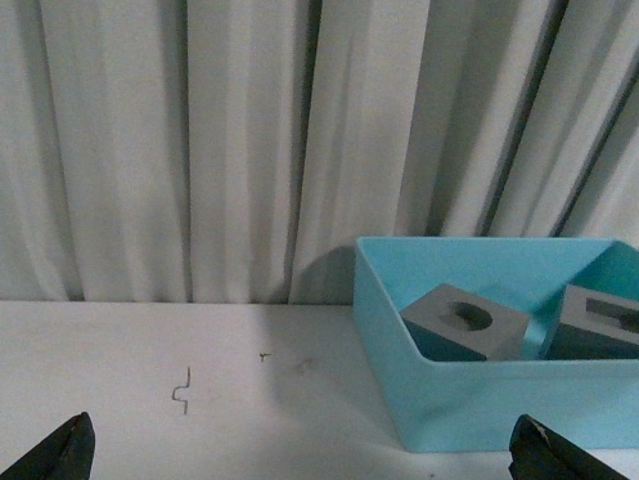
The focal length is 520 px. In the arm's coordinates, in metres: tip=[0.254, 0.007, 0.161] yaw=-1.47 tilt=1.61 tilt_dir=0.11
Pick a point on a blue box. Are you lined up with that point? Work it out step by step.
Blue box: at (476, 400)
Spot straight below the gripper: below the image
Gap right in the image ~ 0.178 m
Gap up in the image ~ 0.241 m
Image right, in the arm's axes = (cos(yaw), sin(yaw)) = (cos(-1.47), sin(-1.47)) = (0.101, -0.995)
Image up, in the arm's axes = (-sin(yaw), cos(yaw)) = (0.995, 0.101)
Move = gap right * image right + gap up * image up = 0.178 * (0.101, -0.995) + 0.241 * (0.995, 0.101) = (0.258, -0.153) m
Goal = tip + move = (0.254, 0.007) + (0.258, -0.153) = (0.512, -0.146) m
Length of the move = sqrt(0.258**2 + (-0.153)**2) = 0.300 m
Lined up (within 0.02 m)? 0.300 >= 0.02, so no
